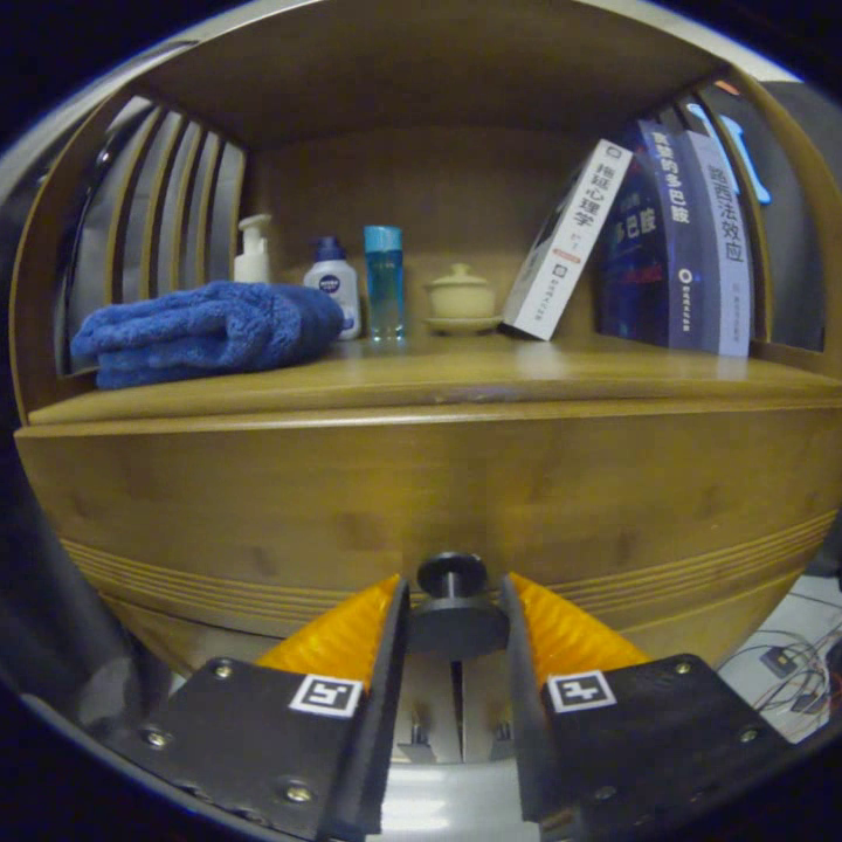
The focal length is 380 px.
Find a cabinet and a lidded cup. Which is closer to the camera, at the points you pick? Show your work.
Cabinet: pixel (449, 491), depth ~ 13.3 cm
Lidded cup: pixel (461, 295), depth ~ 36.3 cm
Comparison: 13.3 < 36.3
Closer: cabinet
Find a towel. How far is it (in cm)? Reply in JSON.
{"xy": [204, 331], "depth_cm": 17.1}
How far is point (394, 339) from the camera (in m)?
0.365
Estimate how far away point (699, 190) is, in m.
0.210
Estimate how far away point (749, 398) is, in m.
0.142
